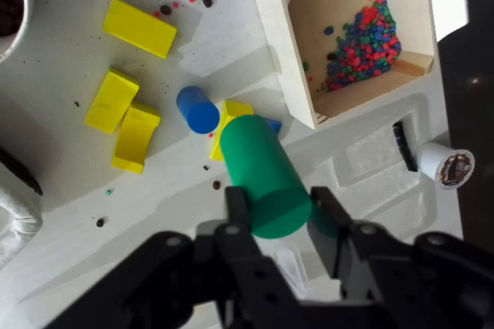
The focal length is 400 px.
For the blue block, the width is 3 cm.
The actual distance between the table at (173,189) and the blue block at (199,110) is close to 12 cm.
Along the camera's viewing axis, the table is 43 cm out.
The range from the camera to the blue block is 34 cm.
